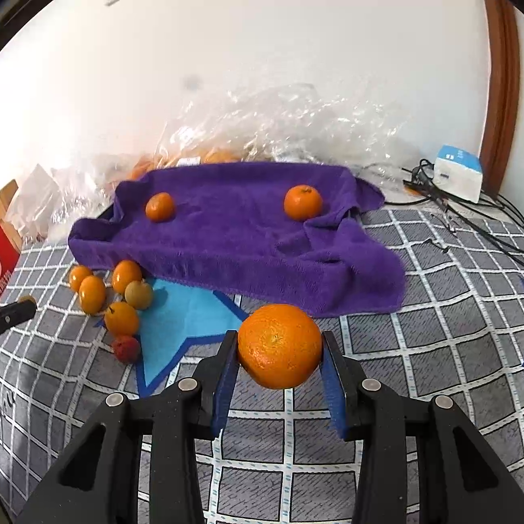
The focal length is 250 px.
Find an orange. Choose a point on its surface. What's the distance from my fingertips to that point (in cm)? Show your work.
Where the fingertips would meet: pixel (281, 342), depth ≈ 12.9 cm
Orange: pixel (279, 341), depth ≈ 10.1 cm
Ahead = object depth - fingertip depth = 10.1 - 12.9 = -2.8 cm
Right of the fingertips ≈ -0.1 cm
Down from the fingertips ≈ -0.9 cm
Total distance = √(ahead² + right² + down²) = √((-2.8)² + (-0.1)² + (-0.9)²) = 2.9 cm
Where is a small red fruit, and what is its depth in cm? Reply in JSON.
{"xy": [125, 346], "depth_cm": 16.1}
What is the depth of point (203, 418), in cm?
6.4
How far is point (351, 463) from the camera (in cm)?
11.1
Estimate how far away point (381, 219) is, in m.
0.273
